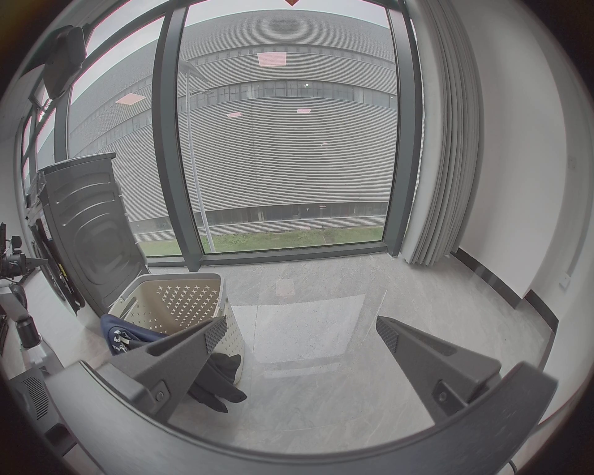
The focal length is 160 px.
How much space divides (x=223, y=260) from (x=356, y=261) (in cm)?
93.8

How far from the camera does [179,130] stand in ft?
2.42

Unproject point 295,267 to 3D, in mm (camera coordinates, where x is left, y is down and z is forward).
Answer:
(11, 199, 1062)

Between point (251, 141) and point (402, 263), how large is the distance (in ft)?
4.24

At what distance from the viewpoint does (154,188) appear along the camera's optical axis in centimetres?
83.1

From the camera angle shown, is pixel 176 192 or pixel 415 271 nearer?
pixel 176 192

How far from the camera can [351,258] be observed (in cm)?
113.5

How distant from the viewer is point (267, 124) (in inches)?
31.67

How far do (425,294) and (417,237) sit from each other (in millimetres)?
367

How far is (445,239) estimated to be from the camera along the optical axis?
894 mm

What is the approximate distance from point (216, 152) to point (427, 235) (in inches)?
56.31

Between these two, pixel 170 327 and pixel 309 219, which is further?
pixel 309 219

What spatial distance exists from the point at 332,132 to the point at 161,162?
1.00m

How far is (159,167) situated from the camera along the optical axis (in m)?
0.68

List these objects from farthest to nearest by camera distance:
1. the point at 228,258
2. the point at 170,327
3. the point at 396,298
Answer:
the point at 228,258 > the point at 396,298 > the point at 170,327

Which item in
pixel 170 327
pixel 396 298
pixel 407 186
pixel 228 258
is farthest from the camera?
pixel 228 258

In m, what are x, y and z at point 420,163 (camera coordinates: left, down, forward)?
(-0.777, -0.467, 0.810)

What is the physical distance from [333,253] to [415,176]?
768 mm

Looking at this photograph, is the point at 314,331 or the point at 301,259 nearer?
the point at 314,331

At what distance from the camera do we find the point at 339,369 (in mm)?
483

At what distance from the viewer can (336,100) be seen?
766 mm

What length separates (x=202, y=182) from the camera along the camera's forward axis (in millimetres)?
906

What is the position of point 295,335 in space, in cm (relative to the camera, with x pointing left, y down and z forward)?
(0.6, 42.0, 62.7)
